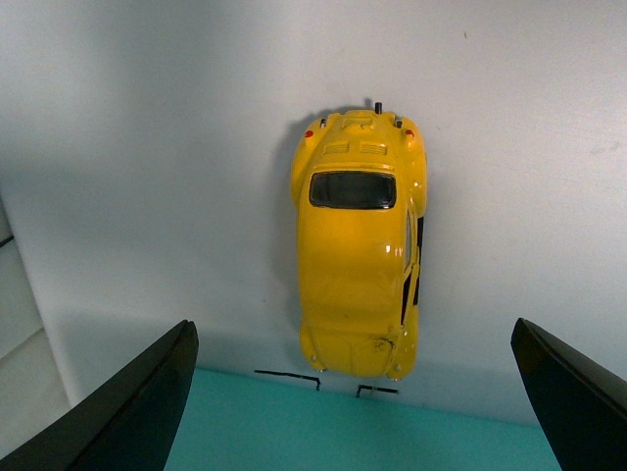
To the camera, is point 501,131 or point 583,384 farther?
point 501,131

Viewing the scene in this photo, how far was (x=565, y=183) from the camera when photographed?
0.416 ft

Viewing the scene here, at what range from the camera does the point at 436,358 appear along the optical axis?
0.163 metres

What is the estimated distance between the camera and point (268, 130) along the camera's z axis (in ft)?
0.465

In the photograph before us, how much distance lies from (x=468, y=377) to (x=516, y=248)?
60 millimetres

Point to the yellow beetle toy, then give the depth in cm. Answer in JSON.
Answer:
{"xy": [361, 246], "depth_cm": 11.1}

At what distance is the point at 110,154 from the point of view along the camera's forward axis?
6.35 inches

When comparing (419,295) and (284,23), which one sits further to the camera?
(419,295)

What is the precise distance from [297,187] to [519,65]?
0.252ft

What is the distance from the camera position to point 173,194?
16.2 cm

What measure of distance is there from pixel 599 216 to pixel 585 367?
0.072 meters

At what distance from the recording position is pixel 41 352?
21.9cm

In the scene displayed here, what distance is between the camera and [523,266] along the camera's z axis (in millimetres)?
141

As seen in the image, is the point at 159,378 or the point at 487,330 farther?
the point at 487,330

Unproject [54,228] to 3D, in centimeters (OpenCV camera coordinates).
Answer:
(-12.3, -0.6, 18.5)

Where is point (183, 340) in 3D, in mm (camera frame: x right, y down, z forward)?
(-30, 23, 90)

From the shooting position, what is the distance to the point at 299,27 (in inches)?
4.96

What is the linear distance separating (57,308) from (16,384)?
0.146 feet
